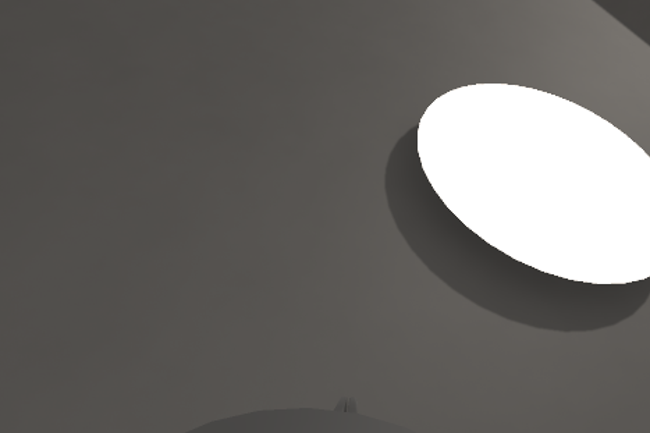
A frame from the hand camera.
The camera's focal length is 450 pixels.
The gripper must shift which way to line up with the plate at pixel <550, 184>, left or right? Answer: From the hand's current position, the plate at pixel <550, 184> is to the right.
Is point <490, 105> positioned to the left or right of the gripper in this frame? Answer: In the photo, point <490, 105> is found to the right of the gripper.
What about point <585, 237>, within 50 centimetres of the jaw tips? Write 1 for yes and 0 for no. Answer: 1
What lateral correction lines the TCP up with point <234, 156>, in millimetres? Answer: The lateral shift required before the jaws line up with point <234, 156> is 98 millimetres left.
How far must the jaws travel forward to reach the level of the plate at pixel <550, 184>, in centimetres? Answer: Ignoring sideways offset, the plate at pixel <550, 184> is ahead of the fingertips along the tool axis by 23.5 centimetres.
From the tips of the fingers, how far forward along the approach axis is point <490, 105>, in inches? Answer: The forward distance from the fingertips along the tool axis to point <490, 105> is 10.9 inches.
